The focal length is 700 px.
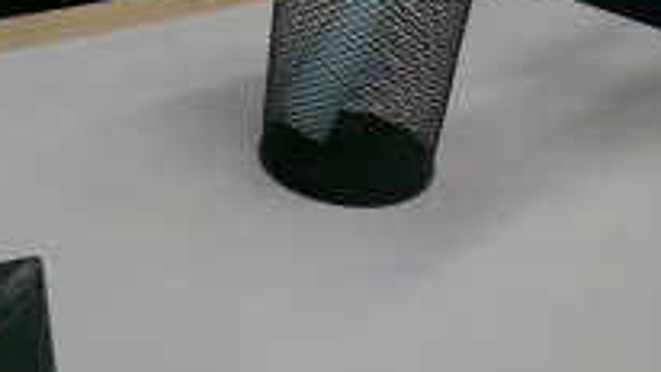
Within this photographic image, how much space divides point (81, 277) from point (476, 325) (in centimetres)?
14.1

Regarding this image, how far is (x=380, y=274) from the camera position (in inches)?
10.47

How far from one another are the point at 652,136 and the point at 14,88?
0.353 meters

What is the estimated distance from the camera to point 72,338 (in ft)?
0.713

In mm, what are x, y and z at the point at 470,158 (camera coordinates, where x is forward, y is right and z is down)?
(357, 71, -13)

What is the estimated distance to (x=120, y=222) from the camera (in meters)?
0.271

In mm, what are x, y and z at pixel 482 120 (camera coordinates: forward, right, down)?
(396, 86, -36)

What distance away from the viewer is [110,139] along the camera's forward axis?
0.324 meters

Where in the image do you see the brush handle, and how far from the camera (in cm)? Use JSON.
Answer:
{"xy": [341, 59], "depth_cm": 27.1}

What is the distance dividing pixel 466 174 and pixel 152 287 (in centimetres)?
16.7

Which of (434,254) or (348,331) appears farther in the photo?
(434,254)

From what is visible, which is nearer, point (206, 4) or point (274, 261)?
point (274, 261)

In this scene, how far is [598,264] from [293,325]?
0.139 metres

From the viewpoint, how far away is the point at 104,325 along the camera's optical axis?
224 mm

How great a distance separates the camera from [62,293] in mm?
233

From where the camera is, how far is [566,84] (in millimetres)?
460

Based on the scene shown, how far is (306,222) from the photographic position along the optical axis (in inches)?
11.33

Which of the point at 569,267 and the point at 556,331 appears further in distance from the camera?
the point at 569,267
